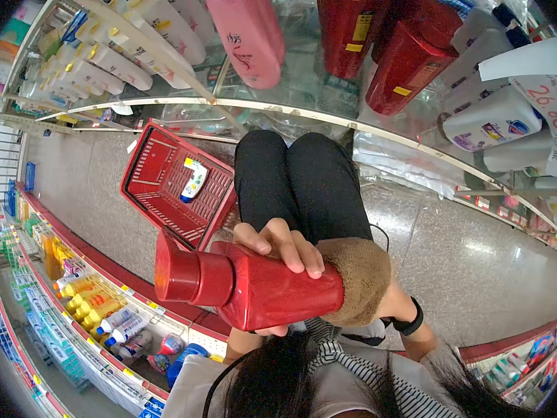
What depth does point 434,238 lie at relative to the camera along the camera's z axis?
0.707m

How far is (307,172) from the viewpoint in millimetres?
413

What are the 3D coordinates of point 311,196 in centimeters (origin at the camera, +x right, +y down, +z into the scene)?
(6.4, -2.4, 41.7)

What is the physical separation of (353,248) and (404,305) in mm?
126

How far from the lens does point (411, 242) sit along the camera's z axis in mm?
728

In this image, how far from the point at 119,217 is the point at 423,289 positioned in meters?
1.487

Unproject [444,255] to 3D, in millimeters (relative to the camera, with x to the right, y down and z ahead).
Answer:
(707, 200, 699)

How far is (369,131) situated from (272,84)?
18.0 cm

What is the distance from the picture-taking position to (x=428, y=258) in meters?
0.716

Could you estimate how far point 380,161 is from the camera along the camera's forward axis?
0.490 meters

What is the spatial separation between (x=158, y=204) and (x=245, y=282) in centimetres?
81.1

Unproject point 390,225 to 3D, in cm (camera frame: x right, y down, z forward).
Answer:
(42.5, 6.2, 73.9)

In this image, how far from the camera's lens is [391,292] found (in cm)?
23.0

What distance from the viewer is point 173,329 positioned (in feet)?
2.208

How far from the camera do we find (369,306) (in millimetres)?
218

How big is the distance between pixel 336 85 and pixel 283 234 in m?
0.546

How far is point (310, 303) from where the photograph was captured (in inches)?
6.63
